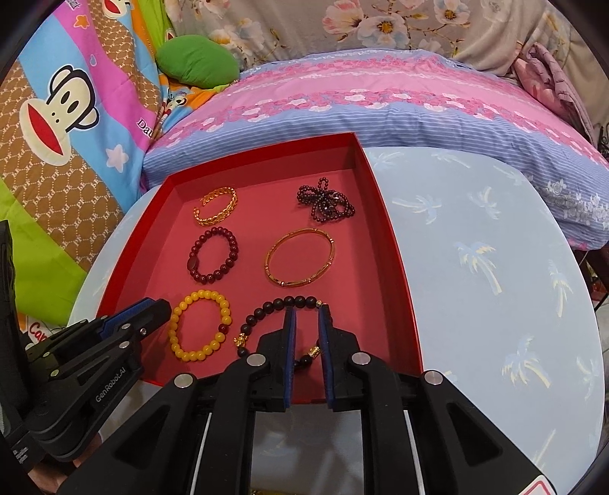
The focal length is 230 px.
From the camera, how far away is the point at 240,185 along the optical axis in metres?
0.28

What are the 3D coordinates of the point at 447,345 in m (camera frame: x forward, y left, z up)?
(0.127, -0.094, -0.059)

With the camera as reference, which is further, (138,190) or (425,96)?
(138,190)

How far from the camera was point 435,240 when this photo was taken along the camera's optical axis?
0.18 m

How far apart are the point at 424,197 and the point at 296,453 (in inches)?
9.48

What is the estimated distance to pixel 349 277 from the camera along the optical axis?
0.17 metres

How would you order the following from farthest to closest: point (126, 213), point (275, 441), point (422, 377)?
point (126, 213) > point (275, 441) > point (422, 377)

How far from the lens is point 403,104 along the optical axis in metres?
0.30

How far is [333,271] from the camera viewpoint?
181 mm

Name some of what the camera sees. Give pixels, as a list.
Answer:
- black bracelet [281,305]

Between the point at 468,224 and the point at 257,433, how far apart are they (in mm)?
239

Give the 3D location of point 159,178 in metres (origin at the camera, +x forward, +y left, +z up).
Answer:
(0.412, 0.310, 0.165)

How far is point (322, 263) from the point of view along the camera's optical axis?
7.43 inches

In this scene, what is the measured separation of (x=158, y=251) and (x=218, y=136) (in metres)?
0.23

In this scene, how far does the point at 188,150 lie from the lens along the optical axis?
36.3 cm

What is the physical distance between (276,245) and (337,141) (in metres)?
0.13

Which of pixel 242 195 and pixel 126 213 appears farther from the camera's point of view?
pixel 126 213

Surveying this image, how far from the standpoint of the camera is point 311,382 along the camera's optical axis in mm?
133
